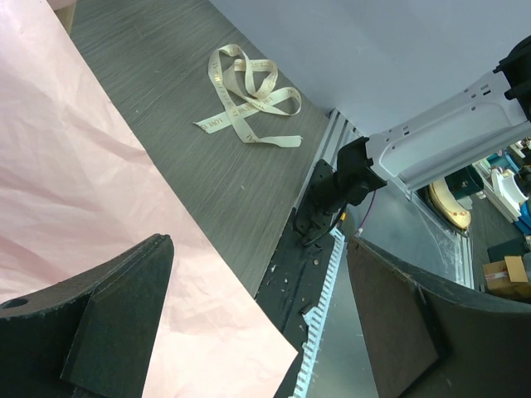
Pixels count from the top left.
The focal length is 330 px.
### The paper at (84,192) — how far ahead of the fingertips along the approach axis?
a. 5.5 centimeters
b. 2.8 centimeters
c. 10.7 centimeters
c

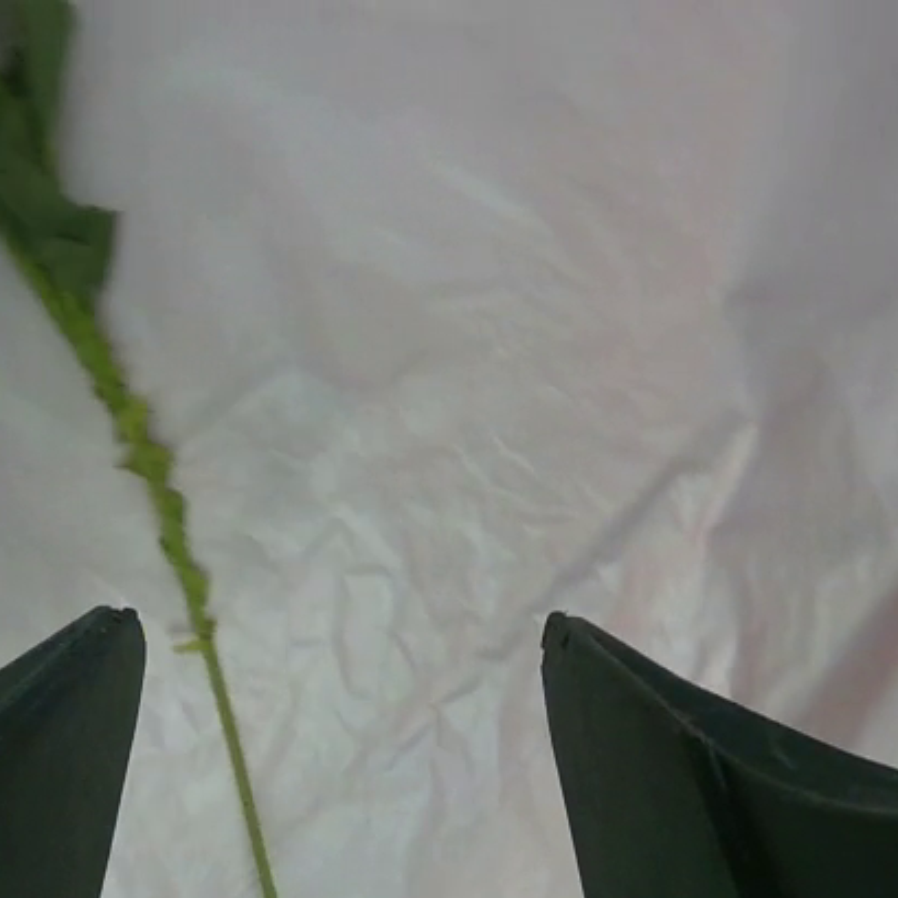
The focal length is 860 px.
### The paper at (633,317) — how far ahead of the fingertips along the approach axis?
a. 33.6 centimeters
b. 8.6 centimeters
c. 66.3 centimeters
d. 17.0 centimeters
d

